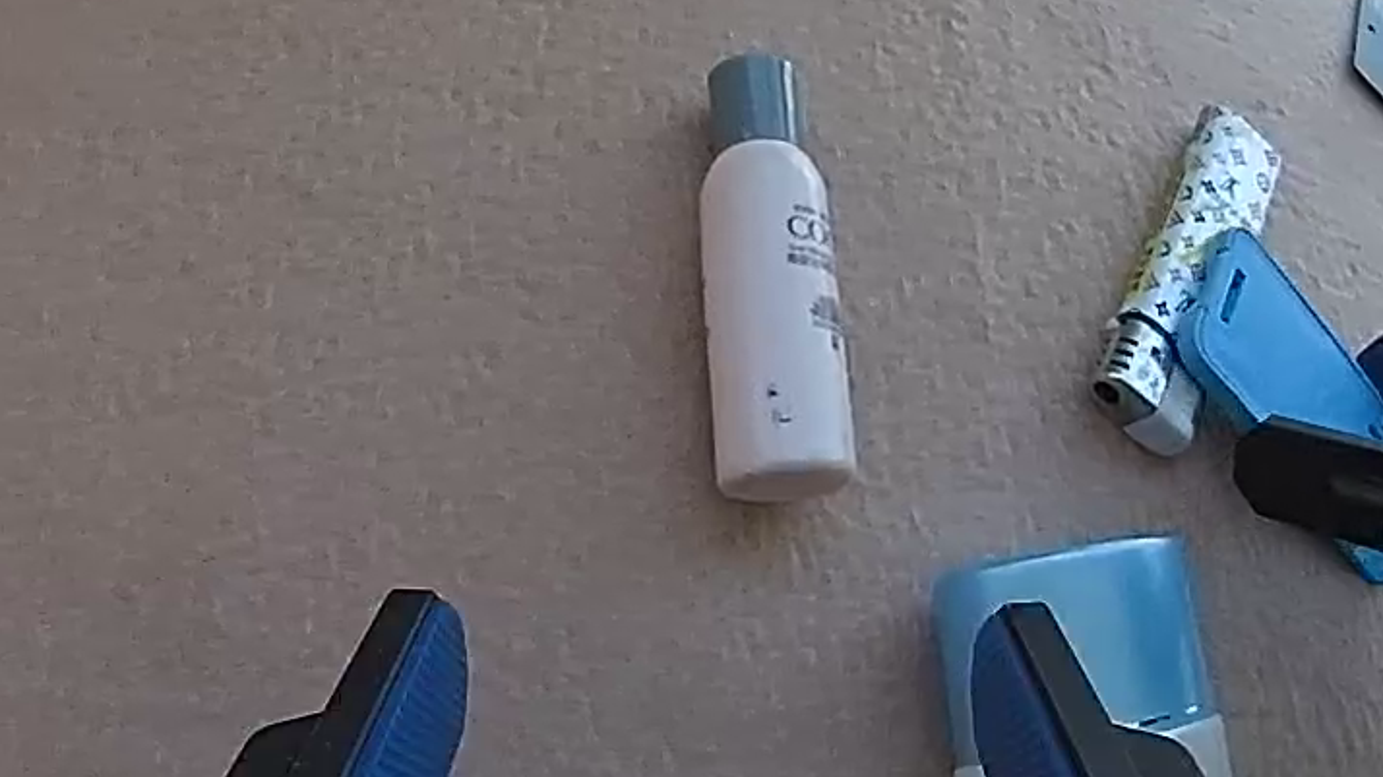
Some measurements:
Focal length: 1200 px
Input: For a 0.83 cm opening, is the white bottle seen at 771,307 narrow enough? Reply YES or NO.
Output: NO.
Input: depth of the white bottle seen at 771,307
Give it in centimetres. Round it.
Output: The distance between the camera and the white bottle seen at 771,307 comes out to 17 cm.
